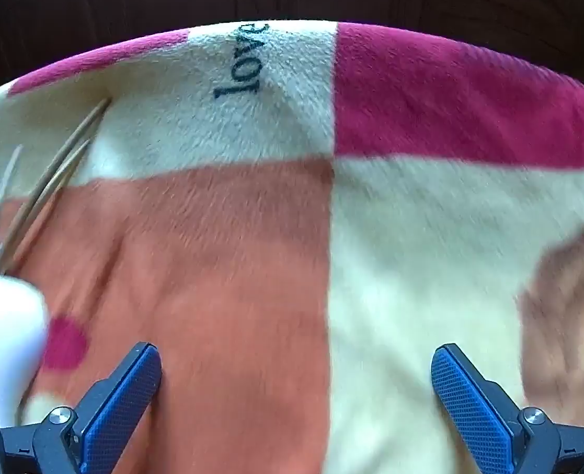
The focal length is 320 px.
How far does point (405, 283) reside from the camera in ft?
0.41

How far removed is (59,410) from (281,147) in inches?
5.37

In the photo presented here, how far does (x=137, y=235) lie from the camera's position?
0.14 m

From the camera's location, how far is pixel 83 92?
0.16m

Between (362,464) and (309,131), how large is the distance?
0.14m

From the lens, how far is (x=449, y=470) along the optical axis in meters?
0.08

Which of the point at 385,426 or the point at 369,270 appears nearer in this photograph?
the point at 385,426

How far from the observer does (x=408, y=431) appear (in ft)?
0.31

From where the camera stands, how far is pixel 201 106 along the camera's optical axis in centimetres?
15.4

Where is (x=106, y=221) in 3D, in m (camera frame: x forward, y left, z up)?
(0.143, 0.092, 0.009)

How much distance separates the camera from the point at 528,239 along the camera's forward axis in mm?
130

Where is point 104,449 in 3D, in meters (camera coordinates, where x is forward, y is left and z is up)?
(0.060, 0.050, -0.055)

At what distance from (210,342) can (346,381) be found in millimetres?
53

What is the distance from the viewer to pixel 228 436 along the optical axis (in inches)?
3.77

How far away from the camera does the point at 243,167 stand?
0.15 metres

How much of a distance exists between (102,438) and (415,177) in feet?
0.51

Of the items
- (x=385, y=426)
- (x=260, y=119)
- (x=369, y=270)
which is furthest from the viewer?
(x=260, y=119)

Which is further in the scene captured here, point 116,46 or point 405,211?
point 116,46

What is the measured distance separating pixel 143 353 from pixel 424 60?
0.634 ft

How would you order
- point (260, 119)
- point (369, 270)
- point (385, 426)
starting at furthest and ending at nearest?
point (260, 119) > point (369, 270) > point (385, 426)

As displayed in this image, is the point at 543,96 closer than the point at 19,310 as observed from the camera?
No

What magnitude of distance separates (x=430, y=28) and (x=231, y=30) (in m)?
0.74

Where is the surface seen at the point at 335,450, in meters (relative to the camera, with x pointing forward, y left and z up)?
(0.092, -0.015, -0.073)
